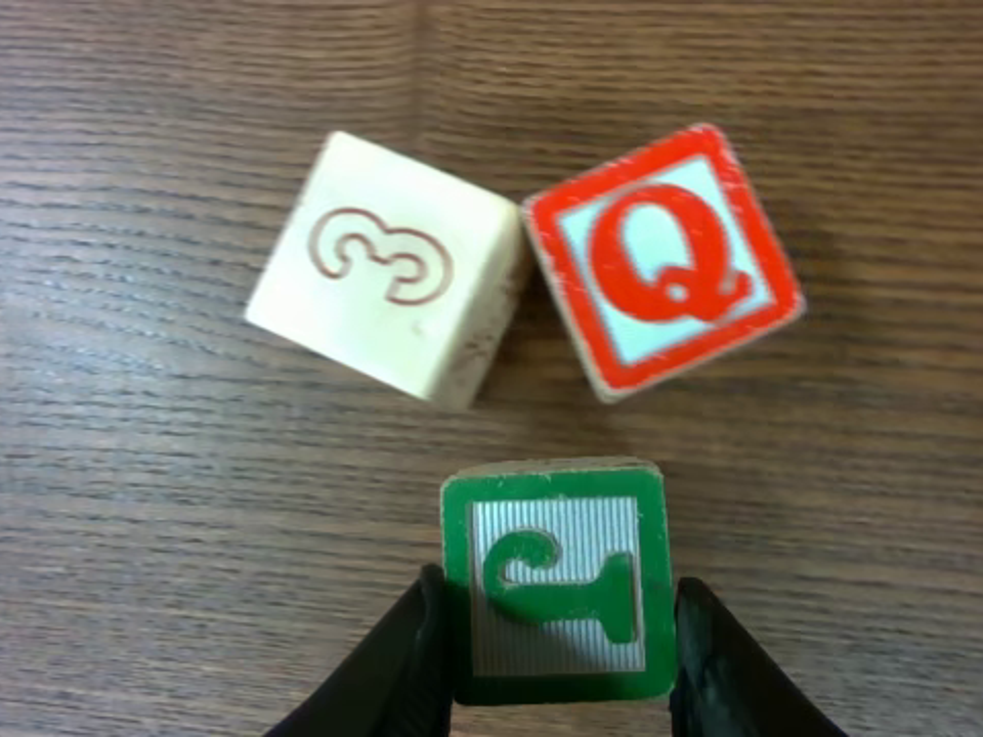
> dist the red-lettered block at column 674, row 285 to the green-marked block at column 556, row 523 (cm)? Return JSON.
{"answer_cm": 3.5}
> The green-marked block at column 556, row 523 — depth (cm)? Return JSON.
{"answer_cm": 8.8}
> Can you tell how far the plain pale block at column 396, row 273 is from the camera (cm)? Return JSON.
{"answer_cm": 9.1}
